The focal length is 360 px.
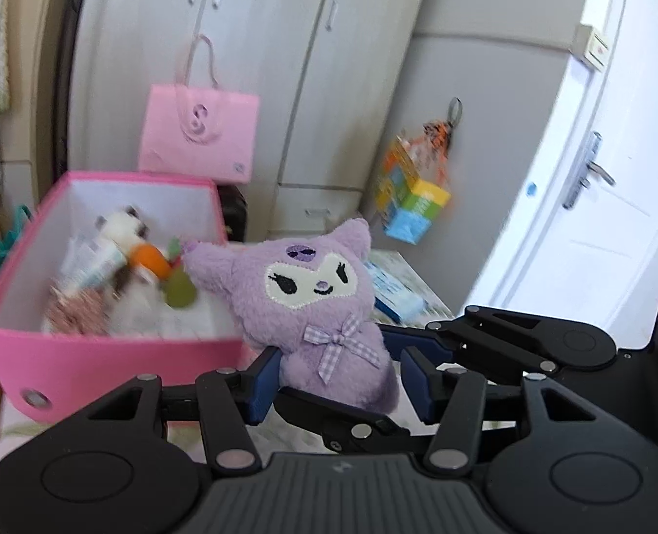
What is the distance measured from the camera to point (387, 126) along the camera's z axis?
1.235 meters

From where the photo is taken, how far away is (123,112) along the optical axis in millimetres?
843

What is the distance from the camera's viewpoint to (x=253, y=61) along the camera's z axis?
3.028ft

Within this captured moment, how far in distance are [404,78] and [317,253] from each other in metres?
1.210

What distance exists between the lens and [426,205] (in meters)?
0.930

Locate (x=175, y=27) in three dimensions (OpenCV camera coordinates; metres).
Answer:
(-0.424, -0.655, 0.768)

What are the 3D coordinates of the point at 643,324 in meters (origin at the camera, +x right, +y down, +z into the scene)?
(1.338, 0.246, 1.099)

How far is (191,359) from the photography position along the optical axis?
0.736ft

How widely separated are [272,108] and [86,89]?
0.575 m

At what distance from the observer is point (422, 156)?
961 mm

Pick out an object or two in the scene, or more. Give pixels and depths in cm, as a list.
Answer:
- pink storage box (107, 354): 19.7 cm
- purple plush doll (321, 310): 15.7 cm
- blue tissue pack (397, 295): 50.4 cm

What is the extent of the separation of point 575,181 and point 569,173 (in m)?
0.033

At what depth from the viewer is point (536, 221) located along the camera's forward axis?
78.7 centimetres

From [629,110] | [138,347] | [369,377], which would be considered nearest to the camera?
[369,377]

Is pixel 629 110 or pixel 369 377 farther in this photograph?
pixel 629 110

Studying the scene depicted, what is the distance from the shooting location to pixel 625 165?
76.1 cm

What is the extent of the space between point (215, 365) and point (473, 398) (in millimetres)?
193

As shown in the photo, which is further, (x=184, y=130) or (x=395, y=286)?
(x=184, y=130)
